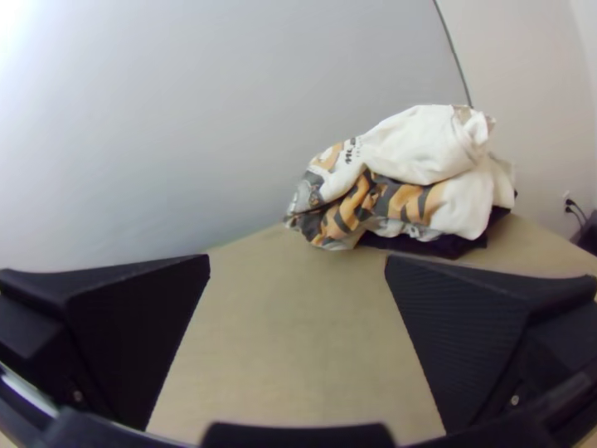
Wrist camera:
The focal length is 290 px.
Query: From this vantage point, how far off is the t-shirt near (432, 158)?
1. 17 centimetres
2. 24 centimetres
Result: 2.
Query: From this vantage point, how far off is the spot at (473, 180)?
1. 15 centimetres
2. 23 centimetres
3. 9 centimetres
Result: 2.
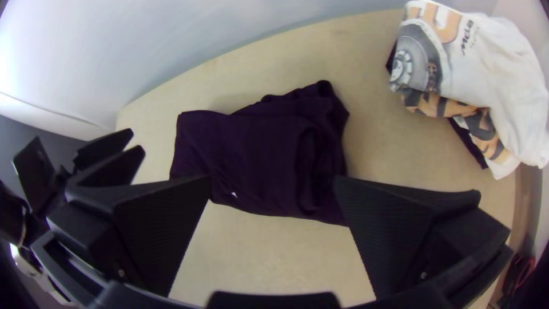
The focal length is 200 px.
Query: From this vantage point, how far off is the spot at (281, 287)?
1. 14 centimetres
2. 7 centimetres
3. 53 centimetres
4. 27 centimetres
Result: 4.
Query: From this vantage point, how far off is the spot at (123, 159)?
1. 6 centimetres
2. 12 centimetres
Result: 2.
